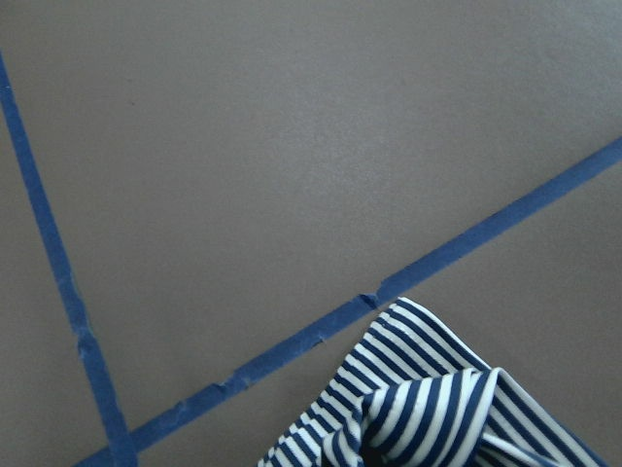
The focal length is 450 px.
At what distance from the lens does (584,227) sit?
0.21m

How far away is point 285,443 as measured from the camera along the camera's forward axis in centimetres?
18.5

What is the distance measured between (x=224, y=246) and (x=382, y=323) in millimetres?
90

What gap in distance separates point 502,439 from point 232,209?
0.534ft

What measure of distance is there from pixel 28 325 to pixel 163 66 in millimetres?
177

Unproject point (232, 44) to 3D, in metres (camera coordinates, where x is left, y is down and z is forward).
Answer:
(0.053, -0.124, 0.297)

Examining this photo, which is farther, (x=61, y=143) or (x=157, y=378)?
(x=61, y=143)

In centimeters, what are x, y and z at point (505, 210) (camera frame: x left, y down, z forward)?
(-9.4, -1.0, 21.9)

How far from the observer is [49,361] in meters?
0.22

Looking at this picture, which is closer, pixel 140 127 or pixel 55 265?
pixel 55 265

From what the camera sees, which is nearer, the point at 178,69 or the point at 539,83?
the point at 539,83

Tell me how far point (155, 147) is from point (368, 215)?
0.14m

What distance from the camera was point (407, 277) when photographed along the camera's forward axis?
0.692ft

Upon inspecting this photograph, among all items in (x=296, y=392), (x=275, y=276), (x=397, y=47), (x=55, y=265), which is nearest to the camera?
(x=296, y=392)

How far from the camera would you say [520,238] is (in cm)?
21.2

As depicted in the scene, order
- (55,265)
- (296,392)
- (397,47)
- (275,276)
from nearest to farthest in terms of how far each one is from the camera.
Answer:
(296,392), (275,276), (55,265), (397,47)

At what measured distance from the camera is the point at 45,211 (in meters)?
0.26

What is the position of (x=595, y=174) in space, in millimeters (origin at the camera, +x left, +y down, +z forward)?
(-139, -28, 221)

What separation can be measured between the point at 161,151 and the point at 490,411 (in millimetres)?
217

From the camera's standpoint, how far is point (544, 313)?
7.69 inches

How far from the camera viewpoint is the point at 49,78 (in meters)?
0.31

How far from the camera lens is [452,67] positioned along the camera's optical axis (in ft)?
0.86

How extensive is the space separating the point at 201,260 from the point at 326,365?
8.3cm
